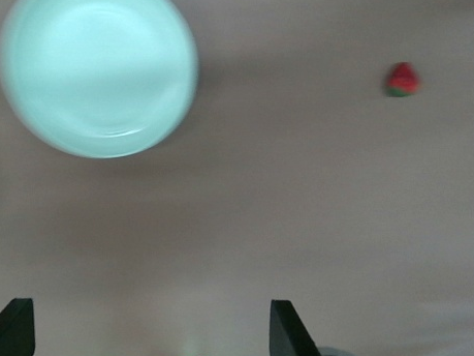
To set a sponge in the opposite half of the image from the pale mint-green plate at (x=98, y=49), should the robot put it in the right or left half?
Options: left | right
right
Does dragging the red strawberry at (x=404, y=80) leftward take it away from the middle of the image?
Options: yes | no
no
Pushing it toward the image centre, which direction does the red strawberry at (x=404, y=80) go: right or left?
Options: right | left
left
